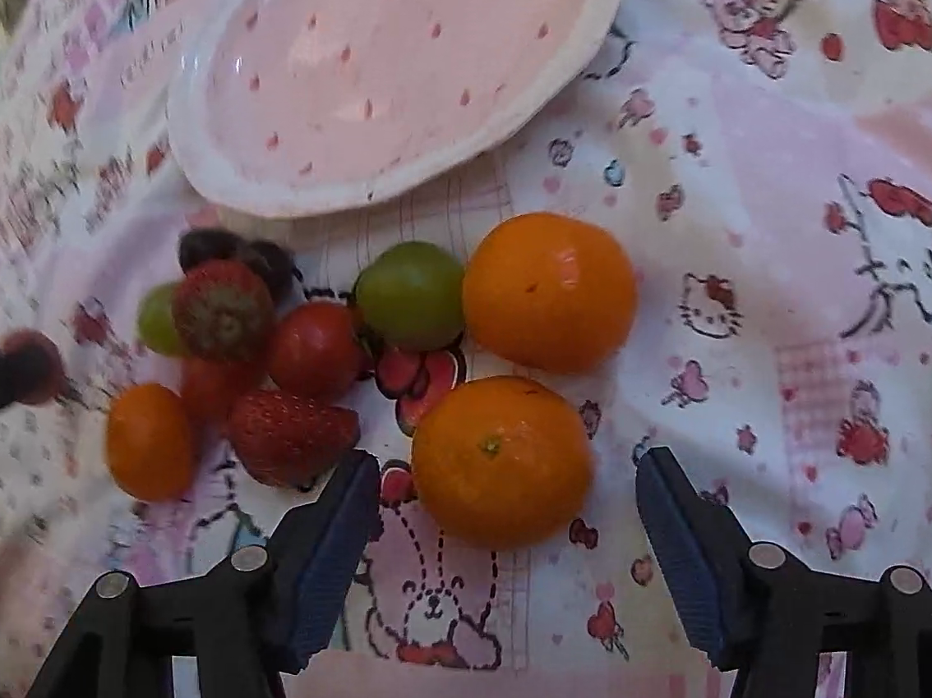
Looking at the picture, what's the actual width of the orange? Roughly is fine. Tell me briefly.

42 millimeters wide.

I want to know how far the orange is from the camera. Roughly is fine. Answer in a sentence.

The depth is 105 millimeters.

